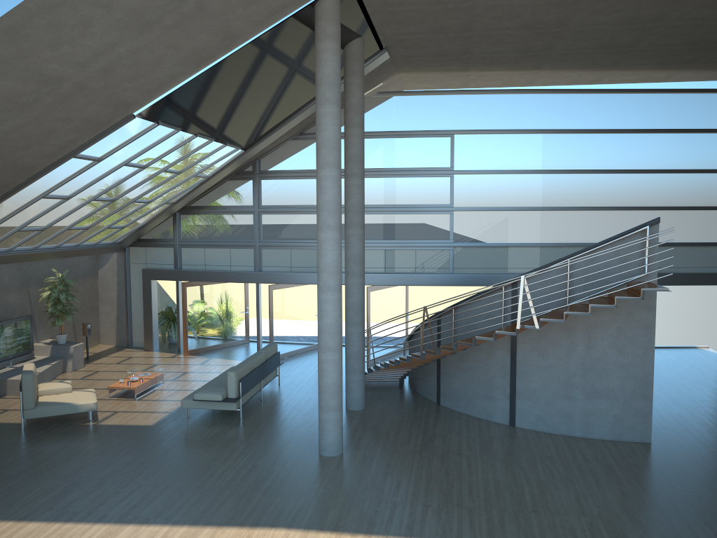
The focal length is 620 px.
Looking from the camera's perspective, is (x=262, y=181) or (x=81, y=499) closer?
(x=81, y=499)

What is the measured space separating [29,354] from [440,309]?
1509cm

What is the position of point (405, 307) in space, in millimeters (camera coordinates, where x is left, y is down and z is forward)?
(-1272, 1043, 16967)

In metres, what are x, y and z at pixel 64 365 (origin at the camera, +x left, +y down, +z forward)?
(7.03, 2.30, 14.86)

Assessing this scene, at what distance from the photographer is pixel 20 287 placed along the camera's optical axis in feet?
48.4

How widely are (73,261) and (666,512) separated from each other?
15.0 metres

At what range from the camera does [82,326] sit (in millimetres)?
17185

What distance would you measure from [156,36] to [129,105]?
177cm

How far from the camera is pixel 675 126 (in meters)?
15.1

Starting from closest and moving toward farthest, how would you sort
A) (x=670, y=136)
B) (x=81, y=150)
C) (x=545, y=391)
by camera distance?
1. (x=81, y=150)
2. (x=545, y=391)
3. (x=670, y=136)

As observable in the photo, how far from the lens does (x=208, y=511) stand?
25.5 ft

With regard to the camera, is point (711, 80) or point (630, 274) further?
point (711, 80)

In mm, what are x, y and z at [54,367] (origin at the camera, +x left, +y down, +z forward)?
(6953, 2248, 14190)

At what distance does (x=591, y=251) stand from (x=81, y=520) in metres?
8.24

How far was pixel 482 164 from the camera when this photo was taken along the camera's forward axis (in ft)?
49.7

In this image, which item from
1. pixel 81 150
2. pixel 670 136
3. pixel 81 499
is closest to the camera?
pixel 81 499

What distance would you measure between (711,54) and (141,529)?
14.1 meters

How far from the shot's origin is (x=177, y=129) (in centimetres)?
1096

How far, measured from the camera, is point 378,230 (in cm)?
1552

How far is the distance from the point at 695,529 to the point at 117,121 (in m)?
9.60

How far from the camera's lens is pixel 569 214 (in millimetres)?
15230

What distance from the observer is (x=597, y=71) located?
14.8 meters

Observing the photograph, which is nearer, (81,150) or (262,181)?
(81,150)
